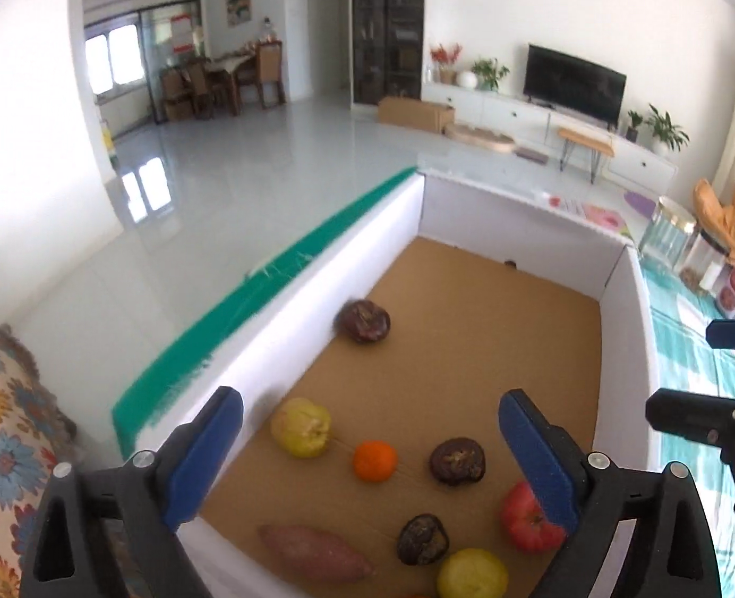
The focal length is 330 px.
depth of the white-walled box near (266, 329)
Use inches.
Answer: 8.9
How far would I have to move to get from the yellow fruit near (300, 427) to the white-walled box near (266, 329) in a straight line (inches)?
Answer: 3.1
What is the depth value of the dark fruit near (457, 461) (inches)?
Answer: 8.8
